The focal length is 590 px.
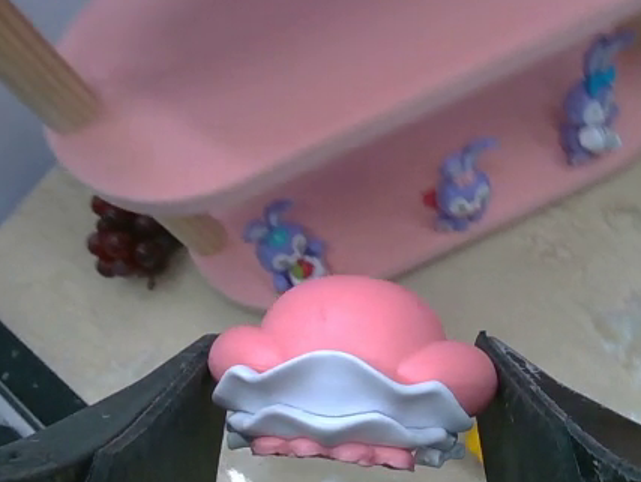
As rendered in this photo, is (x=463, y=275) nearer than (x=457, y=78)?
No

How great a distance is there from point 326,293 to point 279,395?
0.023 metres

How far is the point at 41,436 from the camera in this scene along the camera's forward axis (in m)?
0.086

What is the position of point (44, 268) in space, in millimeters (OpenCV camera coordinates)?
(-243, 24, 534)

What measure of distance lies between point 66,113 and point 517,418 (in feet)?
0.898

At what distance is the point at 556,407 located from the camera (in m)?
0.091

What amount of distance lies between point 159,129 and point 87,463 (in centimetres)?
24.8

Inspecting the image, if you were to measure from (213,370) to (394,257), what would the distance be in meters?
0.309

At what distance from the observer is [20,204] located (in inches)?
22.65

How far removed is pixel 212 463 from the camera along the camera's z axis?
12.7 centimetres

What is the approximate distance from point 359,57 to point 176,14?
113 millimetres

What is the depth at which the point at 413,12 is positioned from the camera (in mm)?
289

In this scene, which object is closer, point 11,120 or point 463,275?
point 463,275

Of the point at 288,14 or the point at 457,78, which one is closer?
the point at 457,78

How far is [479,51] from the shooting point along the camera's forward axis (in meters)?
0.270

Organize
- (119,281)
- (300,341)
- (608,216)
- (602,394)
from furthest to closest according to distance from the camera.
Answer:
(119,281) > (608,216) > (602,394) > (300,341)

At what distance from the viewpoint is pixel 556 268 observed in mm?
412

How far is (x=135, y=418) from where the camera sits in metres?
0.091

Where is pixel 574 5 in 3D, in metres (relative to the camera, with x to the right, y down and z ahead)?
(0.116, -0.107, 0.267)

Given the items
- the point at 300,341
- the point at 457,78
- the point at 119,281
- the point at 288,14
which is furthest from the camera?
the point at 119,281

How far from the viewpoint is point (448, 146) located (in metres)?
0.446

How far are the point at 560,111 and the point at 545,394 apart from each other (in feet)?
1.255

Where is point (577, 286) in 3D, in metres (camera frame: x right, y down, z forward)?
(0.180, 0.031, 0.402)
